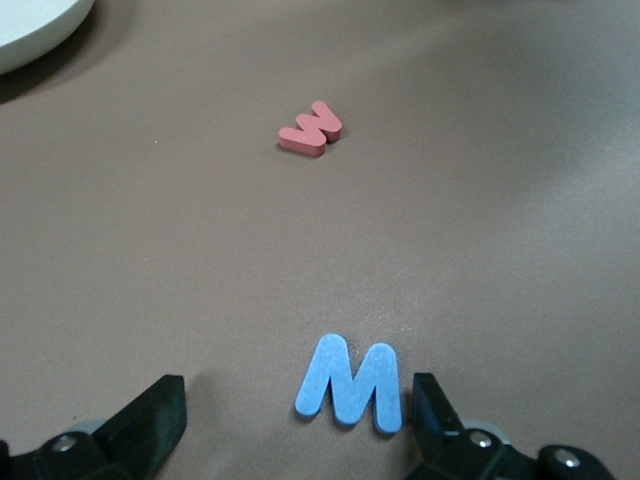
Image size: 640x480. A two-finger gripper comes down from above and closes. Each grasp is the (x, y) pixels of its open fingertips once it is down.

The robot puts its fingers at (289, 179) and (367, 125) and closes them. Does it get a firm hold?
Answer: No

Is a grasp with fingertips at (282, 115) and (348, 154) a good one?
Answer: Yes

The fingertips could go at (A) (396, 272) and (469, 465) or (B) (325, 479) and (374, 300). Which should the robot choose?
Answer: B

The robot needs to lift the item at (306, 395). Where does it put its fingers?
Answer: [[275, 368], [428, 395]]

